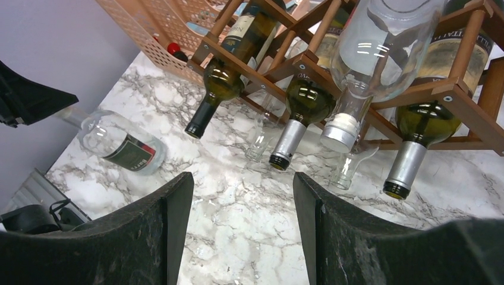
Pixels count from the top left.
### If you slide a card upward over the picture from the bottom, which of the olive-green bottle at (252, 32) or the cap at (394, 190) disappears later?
The olive-green bottle

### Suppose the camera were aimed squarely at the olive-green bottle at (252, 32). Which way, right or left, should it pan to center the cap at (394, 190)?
Right

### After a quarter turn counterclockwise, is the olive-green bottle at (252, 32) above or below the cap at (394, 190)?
Below

